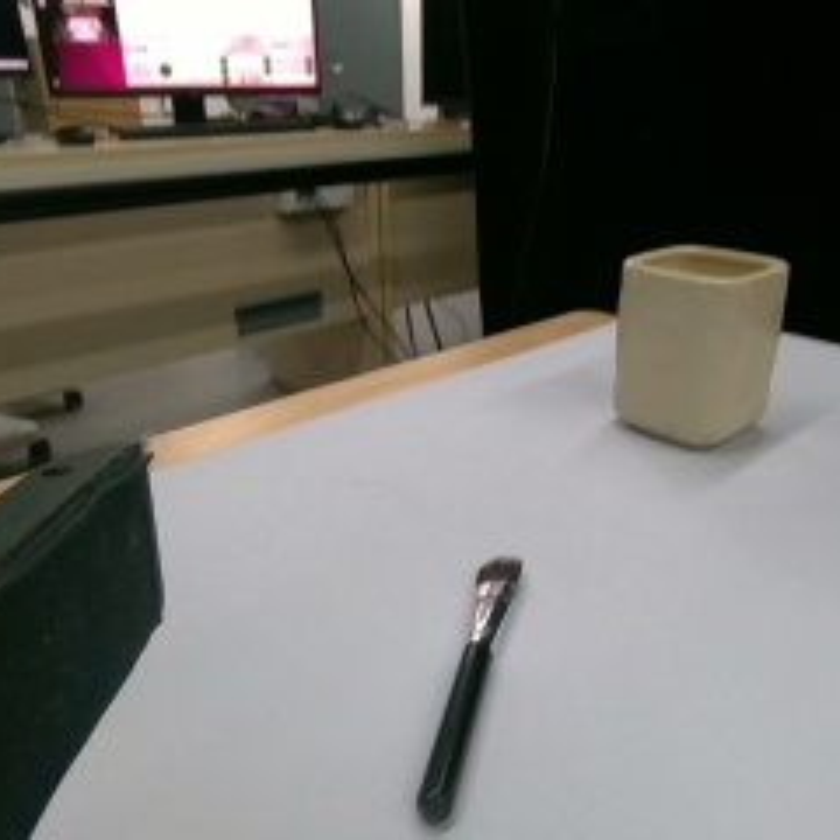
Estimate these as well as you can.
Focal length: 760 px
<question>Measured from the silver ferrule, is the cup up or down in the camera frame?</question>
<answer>up</answer>
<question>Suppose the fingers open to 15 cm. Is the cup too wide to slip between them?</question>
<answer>no</answer>
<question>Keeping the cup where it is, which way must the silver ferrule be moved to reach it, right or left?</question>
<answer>right</answer>
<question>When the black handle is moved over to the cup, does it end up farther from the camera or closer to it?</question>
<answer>farther</answer>
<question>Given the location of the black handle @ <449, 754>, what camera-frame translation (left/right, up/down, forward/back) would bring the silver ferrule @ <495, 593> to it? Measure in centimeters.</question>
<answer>left 2.0, down 3.4, back 8.1</answer>
